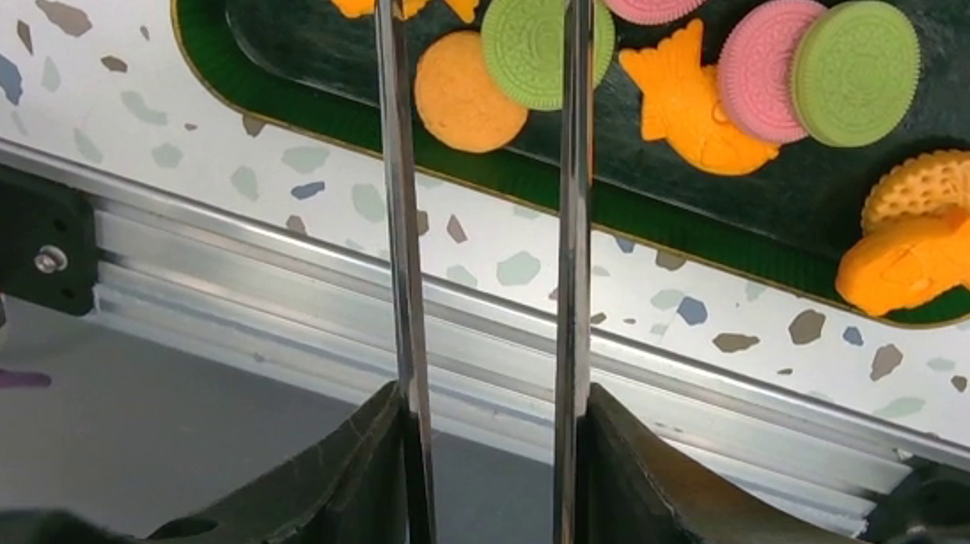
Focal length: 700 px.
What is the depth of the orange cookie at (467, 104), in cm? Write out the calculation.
Physical size ≈ 4.1 cm
Edges: (431, 46), (494, 147)
Size in pixels = √((494 − 431)² + (147 − 46)²) = 119 px
Depth = focal length × physical size ÷ size in pixels = 700 × 4.1 ÷ 119 = 24.1 cm
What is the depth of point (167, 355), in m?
0.361
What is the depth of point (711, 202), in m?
0.271
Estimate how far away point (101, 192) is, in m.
0.310
